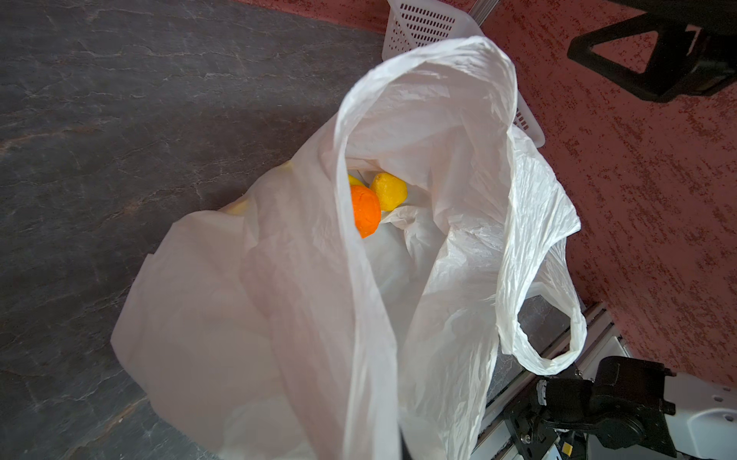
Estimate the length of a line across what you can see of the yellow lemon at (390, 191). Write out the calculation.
Real size ≈ 4.8 cm
Endpoints: (381, 172), (398, 206)
Size in the image = √((398 − 381)² + (206 − 172)²) = 38 px
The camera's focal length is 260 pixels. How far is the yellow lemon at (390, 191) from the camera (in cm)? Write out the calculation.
Depth = focal length × real size / size in the image = 260 × 4.8 / 38 = 32.8 cm
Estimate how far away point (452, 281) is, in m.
0.282
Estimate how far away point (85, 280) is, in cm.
23.7
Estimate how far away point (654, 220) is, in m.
0.500
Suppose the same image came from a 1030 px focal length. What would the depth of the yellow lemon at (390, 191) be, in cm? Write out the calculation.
Depth = focal length × real size / size in the image = 1030 × 4.8 / 38 = 130.1 cm
